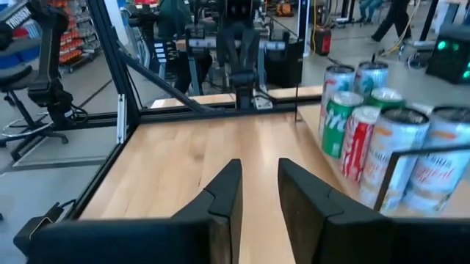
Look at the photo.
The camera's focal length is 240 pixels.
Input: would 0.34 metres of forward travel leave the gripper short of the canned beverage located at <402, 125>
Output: no
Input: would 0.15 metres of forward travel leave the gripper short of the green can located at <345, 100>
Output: yes
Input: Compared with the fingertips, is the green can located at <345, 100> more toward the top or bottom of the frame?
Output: top
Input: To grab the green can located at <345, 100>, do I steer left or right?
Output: right
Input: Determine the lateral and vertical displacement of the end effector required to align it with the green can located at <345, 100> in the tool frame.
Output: right: 18.6 centimetres, down: 4.0 centimetres
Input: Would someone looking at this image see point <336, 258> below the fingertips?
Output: yes
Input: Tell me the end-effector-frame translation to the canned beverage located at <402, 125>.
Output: right: 19.3 centimetres, down: 3.8 centimetres, forward: 17.8 centimetres
